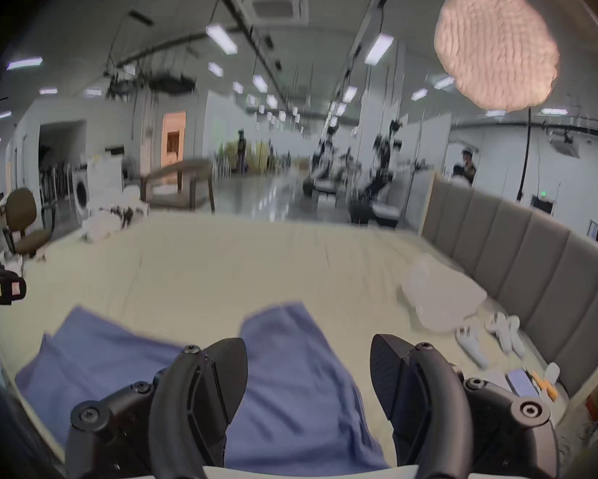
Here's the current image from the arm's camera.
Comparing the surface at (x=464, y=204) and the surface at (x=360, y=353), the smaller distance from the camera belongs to the surface at (x=360, y=353).
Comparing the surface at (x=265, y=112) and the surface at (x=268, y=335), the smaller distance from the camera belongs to the surface at (x=268, y=335).
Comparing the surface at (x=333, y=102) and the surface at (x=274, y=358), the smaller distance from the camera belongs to the surface at (x=274, y=358).
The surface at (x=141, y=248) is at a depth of 63.3 cm.
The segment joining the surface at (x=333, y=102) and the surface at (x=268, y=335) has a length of 822.6 cm.
